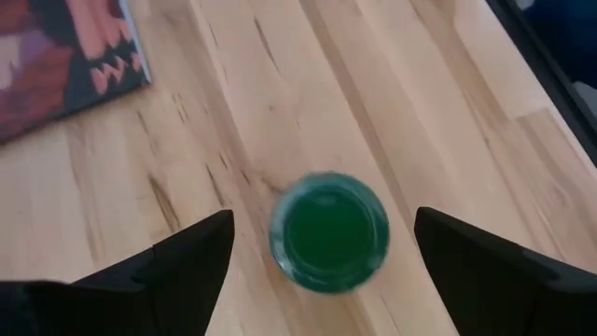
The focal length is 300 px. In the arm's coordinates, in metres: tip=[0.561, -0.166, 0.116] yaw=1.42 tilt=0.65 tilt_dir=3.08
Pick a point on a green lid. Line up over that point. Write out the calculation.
Green lid: pixel (328, 228)
Going straight down, the gripper lands at: (328, 224)
Error right in the image ≈ 0.000 m
Error up in the image ≈ -0.001 m
Image right, in the arm's axes = (cos(yaw), sin(yaw)) = (cos(1.42), sin(1.42)) = (0.150, 0.989)
Image up, in the arm's axes = (-sin(yaw), cos(yaw)) = (-0.989, 0.150)
Move = error right × image right + error up × image up = 0.000 × (0.150, 0.989) + (-0.001) × (-0.989, 0.150) = (0.001, 0.000) m
Target = tip + move = (0.561, -0.166) + (0.001, 0.000) = (0.562, -0.166) m
Length of the move = √(0.001² + 0.000²) = 0.001 m
Lined up to begin with (within 0.02 m)? 0.001 < 0.02, so yes
